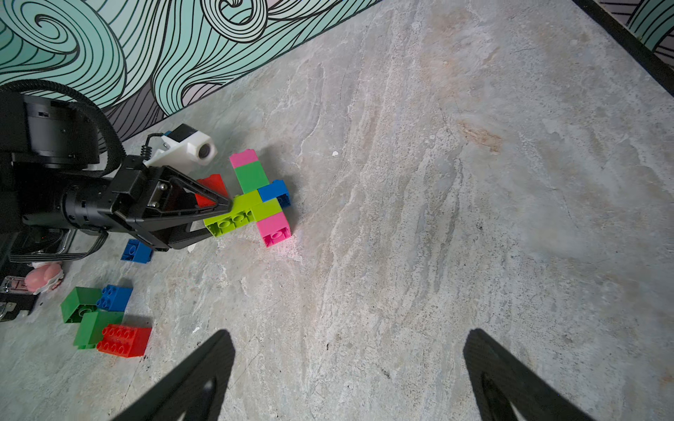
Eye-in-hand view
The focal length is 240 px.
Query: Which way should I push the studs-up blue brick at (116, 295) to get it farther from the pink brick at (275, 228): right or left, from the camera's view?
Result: left
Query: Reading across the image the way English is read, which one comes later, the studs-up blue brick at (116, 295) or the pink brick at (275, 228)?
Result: the pink brick
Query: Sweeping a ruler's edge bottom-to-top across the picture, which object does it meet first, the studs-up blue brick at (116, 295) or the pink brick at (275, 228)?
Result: the studs-up blue brick
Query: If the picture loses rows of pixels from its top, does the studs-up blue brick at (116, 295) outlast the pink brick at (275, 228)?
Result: yes
